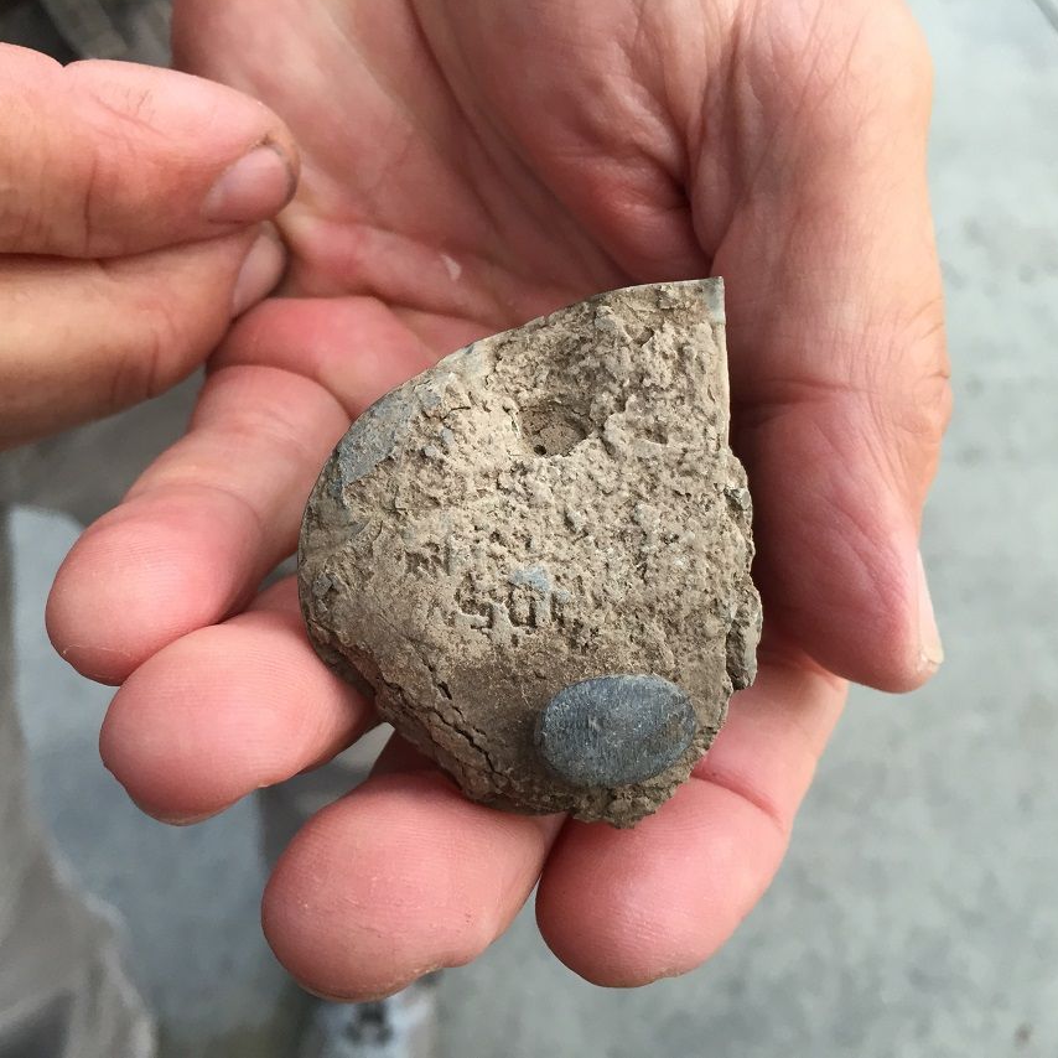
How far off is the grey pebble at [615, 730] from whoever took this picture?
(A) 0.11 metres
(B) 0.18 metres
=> (B)
